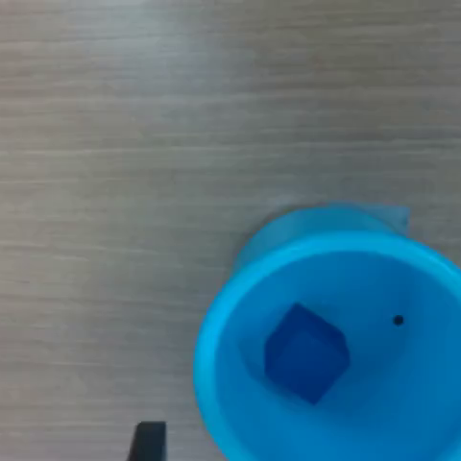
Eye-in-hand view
**Question:** A person stands in front of the camera, facing it. Which of their hands, left or right, is nearer to the blue cup?
**Answer:** left

**Question:** If this photo were mirrored horizontally, would the blue cup appear to the right or left of the dark blue cube at pixel 306,352?
**Answer:** left

